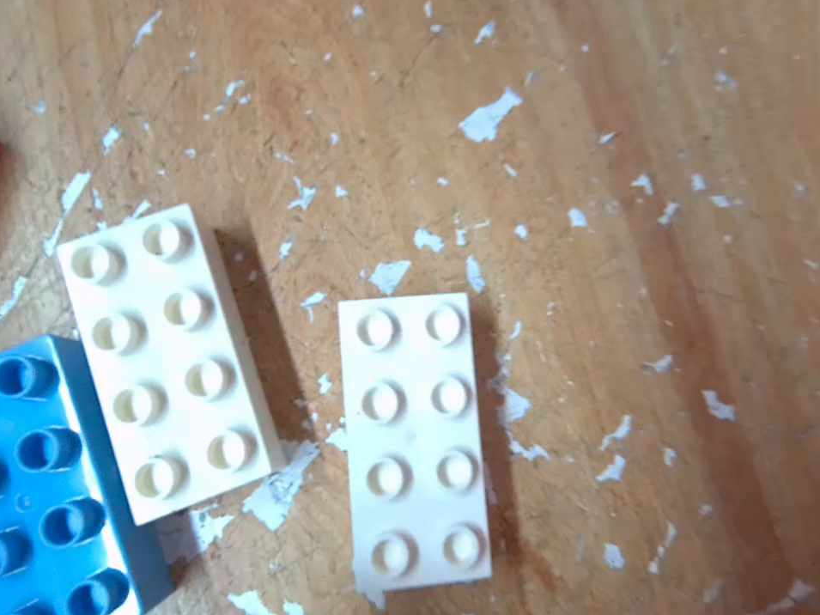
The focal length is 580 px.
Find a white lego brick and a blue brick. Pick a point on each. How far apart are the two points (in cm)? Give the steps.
White lego brick: at (164, 337), depth ~ 14.0 cm
Blue brick: at (66, 570), depth ~ 13.2 cm
Gap across the image ~ 5.3 cm
Depth gap = 14.0 - 13.2 = 0.8 cm
Distance = sqrt(gap across the image**2 + depth gap**2) = sqrt(5.3**2 + 0.8**2) = 5.4 cm
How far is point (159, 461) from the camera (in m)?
0.13
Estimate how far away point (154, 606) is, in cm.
13.8
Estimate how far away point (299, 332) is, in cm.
16.0
